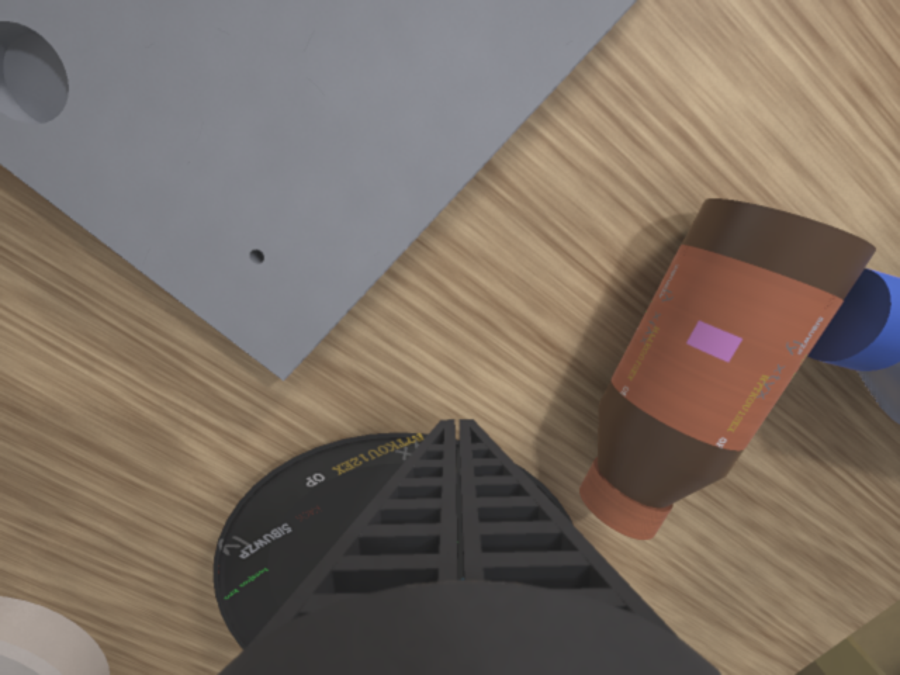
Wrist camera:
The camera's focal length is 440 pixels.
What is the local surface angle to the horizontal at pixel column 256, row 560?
17 deg
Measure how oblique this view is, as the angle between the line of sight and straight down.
20 deg
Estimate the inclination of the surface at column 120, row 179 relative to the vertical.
90 deg
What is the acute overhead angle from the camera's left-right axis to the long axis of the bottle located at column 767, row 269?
70 deg
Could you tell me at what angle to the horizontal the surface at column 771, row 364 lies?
4 deg
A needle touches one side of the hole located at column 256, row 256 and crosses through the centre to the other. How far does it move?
0.2 inches
